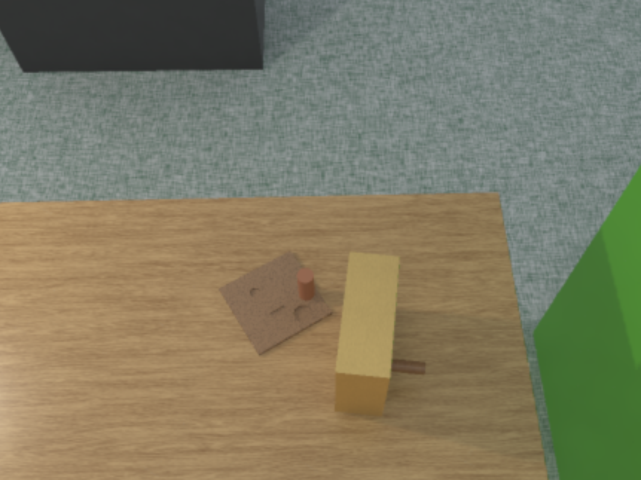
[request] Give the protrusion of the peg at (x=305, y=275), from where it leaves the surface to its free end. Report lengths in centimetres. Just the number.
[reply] 7
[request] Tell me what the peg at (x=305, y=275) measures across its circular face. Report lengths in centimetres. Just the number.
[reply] 3
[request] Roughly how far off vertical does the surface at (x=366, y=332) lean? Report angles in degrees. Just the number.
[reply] 90
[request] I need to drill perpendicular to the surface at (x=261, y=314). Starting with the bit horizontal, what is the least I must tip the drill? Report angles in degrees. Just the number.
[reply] 90
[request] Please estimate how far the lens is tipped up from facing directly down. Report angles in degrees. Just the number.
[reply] 31
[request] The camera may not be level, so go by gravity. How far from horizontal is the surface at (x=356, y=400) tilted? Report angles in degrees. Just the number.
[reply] 90
